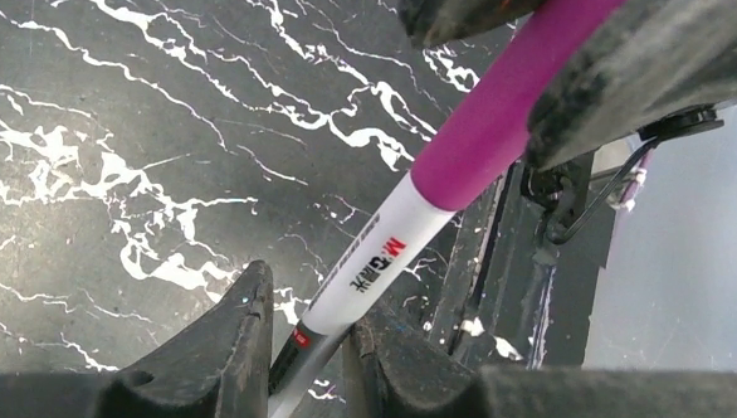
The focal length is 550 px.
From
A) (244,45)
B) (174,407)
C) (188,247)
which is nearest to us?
(174,407)

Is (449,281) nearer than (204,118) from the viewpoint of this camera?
No

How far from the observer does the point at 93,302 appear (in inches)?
10.96

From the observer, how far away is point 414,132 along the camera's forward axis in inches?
16.90

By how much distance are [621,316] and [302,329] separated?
478mm

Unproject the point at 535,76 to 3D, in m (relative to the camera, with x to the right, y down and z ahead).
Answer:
(0.019, -0.016, 0.066)

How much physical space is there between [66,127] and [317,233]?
6.52 inches

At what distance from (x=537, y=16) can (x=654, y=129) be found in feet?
1.39

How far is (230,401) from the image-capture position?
0.258ft

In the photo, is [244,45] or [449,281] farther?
[449,281]

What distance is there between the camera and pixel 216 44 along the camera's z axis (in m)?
0.35

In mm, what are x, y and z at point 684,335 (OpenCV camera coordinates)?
(311, 125, 566)

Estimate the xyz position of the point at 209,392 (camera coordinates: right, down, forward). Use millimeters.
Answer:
(-20, 23, 65)

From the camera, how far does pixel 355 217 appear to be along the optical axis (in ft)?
1.25

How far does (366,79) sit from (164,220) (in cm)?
18.9

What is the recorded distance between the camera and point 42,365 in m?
0.26

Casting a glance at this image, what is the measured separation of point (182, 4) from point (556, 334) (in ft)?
1.25

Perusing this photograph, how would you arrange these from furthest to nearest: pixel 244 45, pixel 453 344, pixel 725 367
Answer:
1. pixel 725 367
2. pixel 453 344
3. pixel 244 45

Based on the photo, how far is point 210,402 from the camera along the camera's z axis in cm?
6.5

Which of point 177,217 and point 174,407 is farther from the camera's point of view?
point 177,217

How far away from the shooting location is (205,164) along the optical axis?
0.33 m

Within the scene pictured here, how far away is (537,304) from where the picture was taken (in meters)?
0.46

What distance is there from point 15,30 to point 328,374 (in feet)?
0.90
